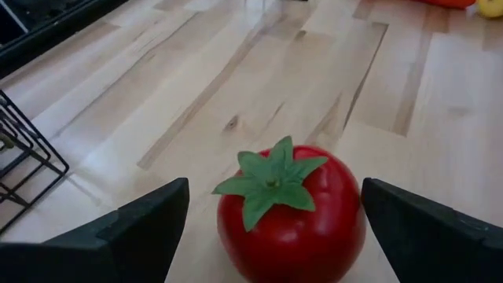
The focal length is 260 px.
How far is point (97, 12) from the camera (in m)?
0.349
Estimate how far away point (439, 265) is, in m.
0.068
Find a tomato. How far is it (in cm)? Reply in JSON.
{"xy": [301, 246], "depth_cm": 9.4}
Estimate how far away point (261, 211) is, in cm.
9.6
